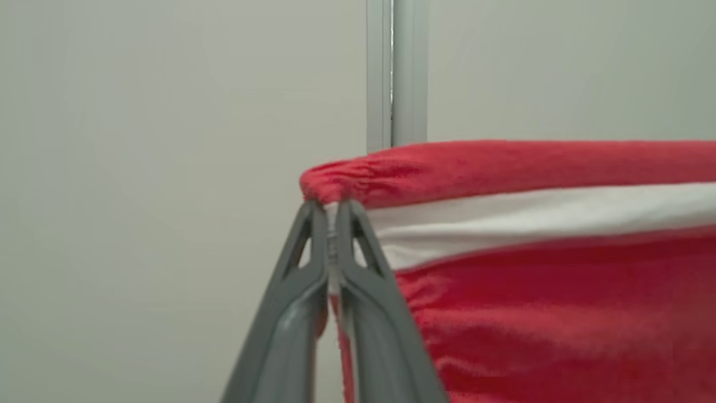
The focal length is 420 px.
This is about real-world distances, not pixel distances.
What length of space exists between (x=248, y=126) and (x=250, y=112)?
14mm

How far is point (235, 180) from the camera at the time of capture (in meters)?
0.408

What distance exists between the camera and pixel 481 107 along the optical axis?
0.499 meters

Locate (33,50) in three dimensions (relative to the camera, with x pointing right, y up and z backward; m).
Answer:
(-0.271, 0.126, -0.330)

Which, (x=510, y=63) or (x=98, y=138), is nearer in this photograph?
(x=98, y=138)

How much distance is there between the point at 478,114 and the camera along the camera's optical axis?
0.499 meters

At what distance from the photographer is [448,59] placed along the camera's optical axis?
474mm

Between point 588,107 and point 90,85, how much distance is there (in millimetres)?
570

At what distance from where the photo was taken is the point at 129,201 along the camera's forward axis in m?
0.376

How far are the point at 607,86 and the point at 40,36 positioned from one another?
637 millimetres

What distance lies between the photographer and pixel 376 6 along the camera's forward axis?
430 mm

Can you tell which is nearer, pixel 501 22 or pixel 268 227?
pixel 268 227

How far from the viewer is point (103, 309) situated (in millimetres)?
381

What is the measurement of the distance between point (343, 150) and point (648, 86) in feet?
1.474

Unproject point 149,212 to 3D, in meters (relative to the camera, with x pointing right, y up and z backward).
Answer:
(-0.193, -0.010, -0.383)

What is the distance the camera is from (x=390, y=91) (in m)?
0.457

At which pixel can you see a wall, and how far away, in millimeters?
(47, 110), 341 millimeters

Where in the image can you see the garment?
(651, 317)

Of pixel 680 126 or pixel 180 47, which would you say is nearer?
pixel 180 47
